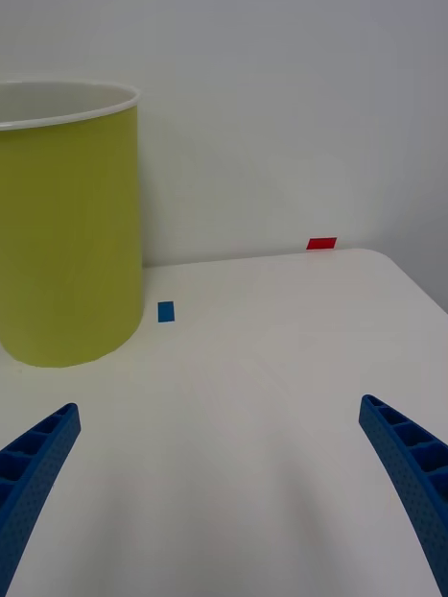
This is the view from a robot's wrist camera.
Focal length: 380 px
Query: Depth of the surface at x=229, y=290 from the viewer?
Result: 0.486 m
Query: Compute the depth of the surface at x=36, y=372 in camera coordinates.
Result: 0.369 m
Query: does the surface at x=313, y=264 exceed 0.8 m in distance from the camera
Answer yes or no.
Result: No
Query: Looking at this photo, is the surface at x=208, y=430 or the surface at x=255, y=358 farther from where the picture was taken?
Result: The surface at x=255, y=358
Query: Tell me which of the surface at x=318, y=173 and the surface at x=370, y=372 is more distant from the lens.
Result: The surface at x=318, y=173
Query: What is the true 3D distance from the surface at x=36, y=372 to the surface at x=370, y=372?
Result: 0.333 m
